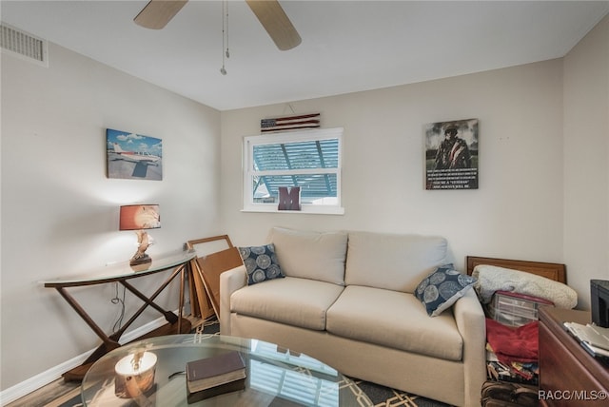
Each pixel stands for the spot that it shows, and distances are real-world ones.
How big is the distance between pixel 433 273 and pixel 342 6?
201 centimetres

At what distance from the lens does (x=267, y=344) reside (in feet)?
5.52

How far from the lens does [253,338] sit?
2219 millimetres

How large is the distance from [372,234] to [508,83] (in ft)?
5.74

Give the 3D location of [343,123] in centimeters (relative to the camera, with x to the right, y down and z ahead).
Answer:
(43, -87, 281)

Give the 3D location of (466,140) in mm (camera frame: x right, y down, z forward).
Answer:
(1455, -568, 2324)

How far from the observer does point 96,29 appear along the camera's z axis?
1.74m

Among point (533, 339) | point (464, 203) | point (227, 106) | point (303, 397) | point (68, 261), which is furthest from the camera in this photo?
point (227, 106)

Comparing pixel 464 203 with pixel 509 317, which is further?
pixel 464 203

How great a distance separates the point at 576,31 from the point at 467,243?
1686mm

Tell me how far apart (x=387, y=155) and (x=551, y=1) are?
1451 mm

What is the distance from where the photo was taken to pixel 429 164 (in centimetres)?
246

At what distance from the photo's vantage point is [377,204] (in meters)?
2.69

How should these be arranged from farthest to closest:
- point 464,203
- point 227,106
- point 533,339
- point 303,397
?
point 227,106
point 464,203
point 533,339
point 303,397

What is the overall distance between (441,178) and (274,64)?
1.81m

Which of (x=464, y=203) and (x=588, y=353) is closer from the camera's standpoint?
(x=588, y=353)

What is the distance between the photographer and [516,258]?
7.28 feet

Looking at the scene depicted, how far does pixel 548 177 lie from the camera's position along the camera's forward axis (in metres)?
2.12

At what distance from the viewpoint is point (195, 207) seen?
3.07 meters

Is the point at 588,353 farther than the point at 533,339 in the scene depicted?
No

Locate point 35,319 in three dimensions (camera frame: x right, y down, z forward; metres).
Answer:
(-1.87, 0.81, 1.80)

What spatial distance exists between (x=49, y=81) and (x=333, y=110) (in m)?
2.38

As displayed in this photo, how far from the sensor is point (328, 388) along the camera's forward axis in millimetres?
1332
